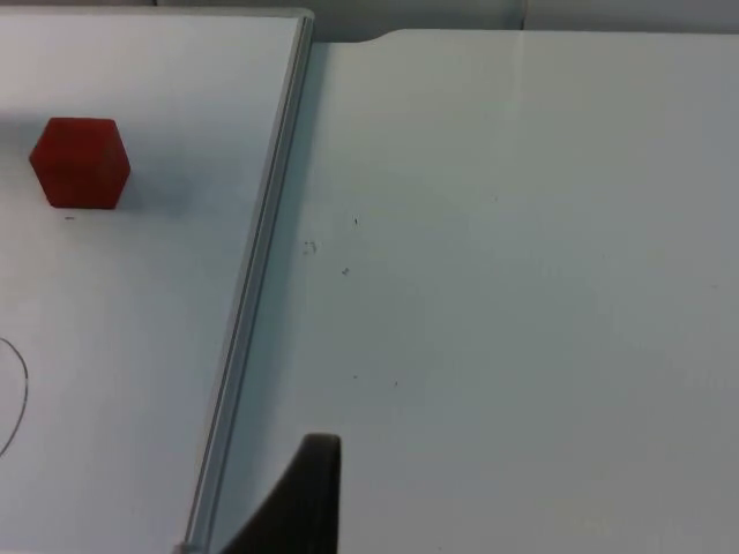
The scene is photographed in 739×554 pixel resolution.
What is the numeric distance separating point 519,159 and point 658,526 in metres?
0.32

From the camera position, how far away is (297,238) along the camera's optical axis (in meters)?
0.54

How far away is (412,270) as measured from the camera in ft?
1.68

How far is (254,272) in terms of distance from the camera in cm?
50.6

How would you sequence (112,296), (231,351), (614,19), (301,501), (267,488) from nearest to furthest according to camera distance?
1. (301,501)
2. (267,488)
3. (231,351)
4. (112,296)
5. (614,19)

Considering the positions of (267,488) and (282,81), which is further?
(282,81)

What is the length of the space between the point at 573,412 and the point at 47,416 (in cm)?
32.1

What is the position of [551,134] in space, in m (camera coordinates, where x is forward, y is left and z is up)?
(0.610, -0.158, 0.141)

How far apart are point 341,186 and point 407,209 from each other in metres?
0.06

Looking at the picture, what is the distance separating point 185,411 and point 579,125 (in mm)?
411

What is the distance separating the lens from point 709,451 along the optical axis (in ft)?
1.36

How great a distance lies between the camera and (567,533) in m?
0.39

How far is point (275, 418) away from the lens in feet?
1.43

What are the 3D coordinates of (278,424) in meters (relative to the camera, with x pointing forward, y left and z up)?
(0.434, 0.055, -0.078)

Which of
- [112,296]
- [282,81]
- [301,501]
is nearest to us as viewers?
[301,501]

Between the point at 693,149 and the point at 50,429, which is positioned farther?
the point at 693,149

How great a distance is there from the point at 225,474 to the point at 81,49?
1.631 ft

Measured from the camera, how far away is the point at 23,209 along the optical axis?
0.55 meters

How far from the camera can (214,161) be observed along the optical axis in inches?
23.11

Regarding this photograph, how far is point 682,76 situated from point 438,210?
0.29m

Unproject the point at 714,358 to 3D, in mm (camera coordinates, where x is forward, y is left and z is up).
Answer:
(456, -222, -39)

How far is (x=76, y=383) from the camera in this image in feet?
1.47

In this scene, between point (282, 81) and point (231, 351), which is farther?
point (282, 81)
